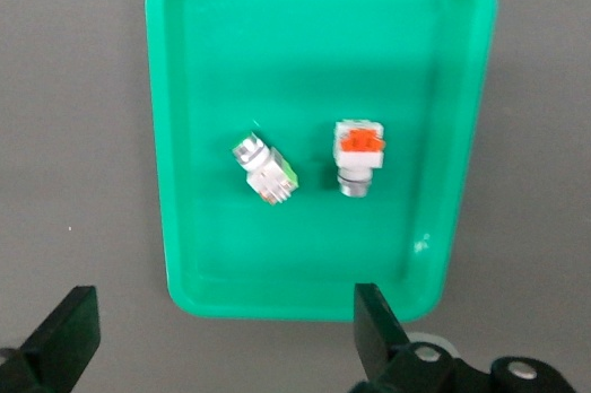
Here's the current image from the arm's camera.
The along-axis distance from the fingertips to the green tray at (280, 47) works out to 214 mm.
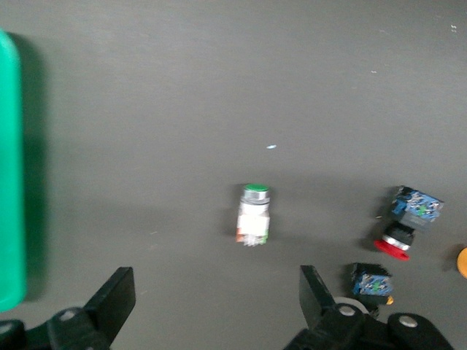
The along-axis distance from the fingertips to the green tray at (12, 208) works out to 145 mm.
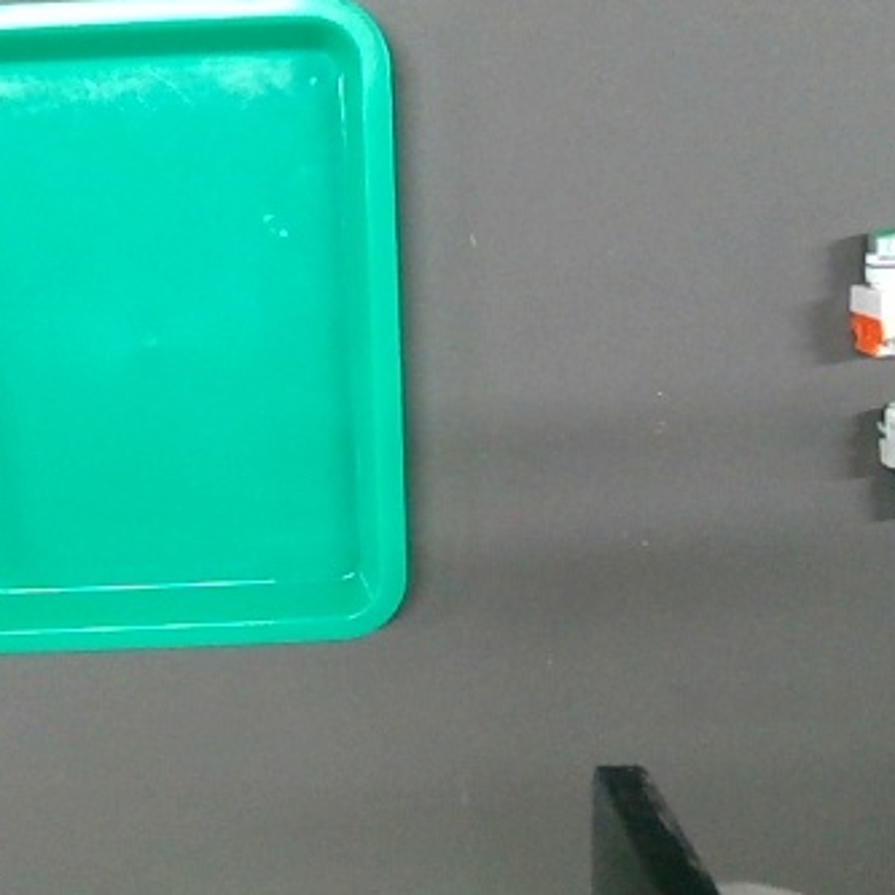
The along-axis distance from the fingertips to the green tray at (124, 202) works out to 384 mm.
